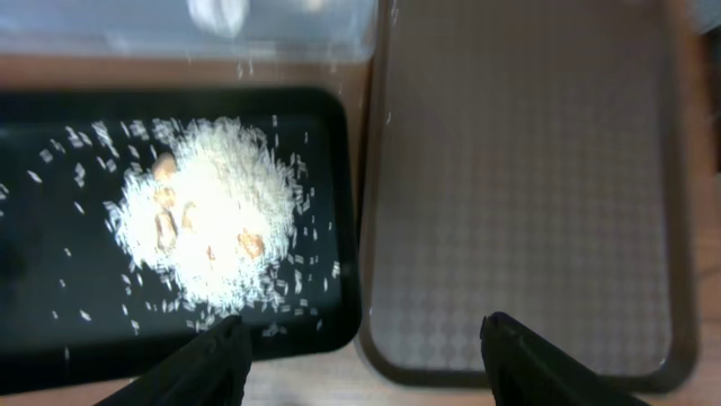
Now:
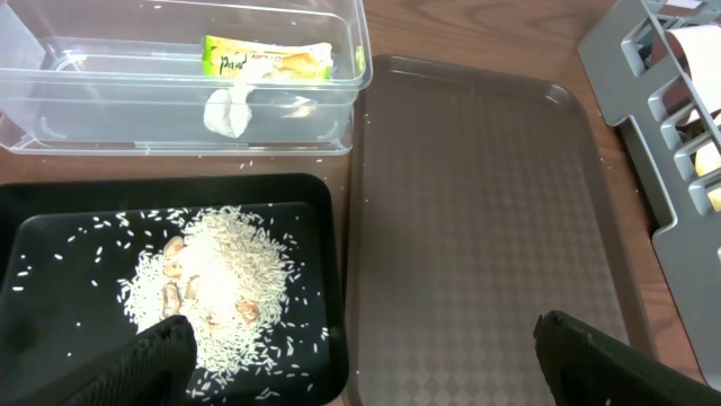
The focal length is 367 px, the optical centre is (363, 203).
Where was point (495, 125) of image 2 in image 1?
[552, 26]
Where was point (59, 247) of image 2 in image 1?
[35, 167]
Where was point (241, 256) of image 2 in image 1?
[242, 184]
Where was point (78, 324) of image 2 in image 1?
[68, 253]
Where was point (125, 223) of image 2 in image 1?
[108, 142]
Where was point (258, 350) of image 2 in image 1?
[264, 286]
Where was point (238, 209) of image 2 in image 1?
[236, 122]
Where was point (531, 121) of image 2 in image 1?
[598, 21]
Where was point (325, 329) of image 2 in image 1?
[336, 267]
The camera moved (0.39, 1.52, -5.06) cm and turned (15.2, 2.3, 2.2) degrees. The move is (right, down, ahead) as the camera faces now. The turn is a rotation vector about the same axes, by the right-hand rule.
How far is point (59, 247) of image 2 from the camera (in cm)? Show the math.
Same point in image 1: (35, 167)
Lens distortion: small
Without the rotation = (35, 167) rotated by (-15.2, -2.3, -2.2) degrees = (3, 279)
Shift in x = 3 - 59 = -56 px
Pixels from centre = 3 - 363 = -360 px
Depth = (focal length · move right - pixels from centre · move ahead) / shift = (367 · 0.39 - (-360) · (-5.06)) / (-56) = (143.13 - 1821.6) / (-56) = -1678.47 / (-56) = 30.0 cm
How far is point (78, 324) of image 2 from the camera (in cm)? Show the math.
Same point in image 1: (68, 253)
Lens distortion: small
Without the rotation = (68, 253) rotated by (-15.2, -2.3, -2.2) degrees = (21, 376)
Shift in x = 21 - 78 = -57 px
Pixels from centre = 21 - 363 = -342 px
Depth = (focal length · move right - pixels from centre · move ahead) / shift = (367 · 0.39 - (-342) · (-5.06)) / (-57) = (143.13 - 1730.52) / (-57) = -1587.39 / (-57) = 27.8 cm
